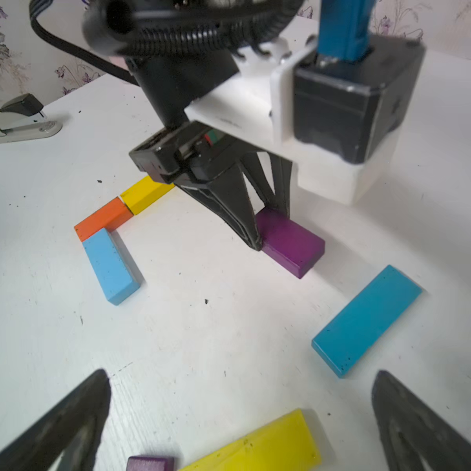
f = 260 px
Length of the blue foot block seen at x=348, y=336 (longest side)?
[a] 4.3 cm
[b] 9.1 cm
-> b
